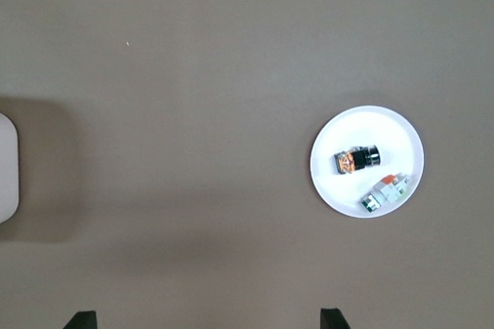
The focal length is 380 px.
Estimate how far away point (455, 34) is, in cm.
59.8
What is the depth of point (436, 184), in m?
0.63
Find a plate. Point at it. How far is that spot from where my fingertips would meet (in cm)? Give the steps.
Where the fingertips would meet: at (208, 316), depth ≈ 16.4 cm
Plate: at (364, 126), depth ≈ 62.0 cm
Ahead = object depth − fingertip depth = 62.0 − 16.4 = 45.6 cm
Right of the fingertips ≈ 22.6 cm
Down from the fingertips ≈ -14.7 cm
Distance = √(ahead² + right² + down²) = √(45.6² + 22.6² + (-14.7)²) = 53.0 cm
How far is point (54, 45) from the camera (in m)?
0.64
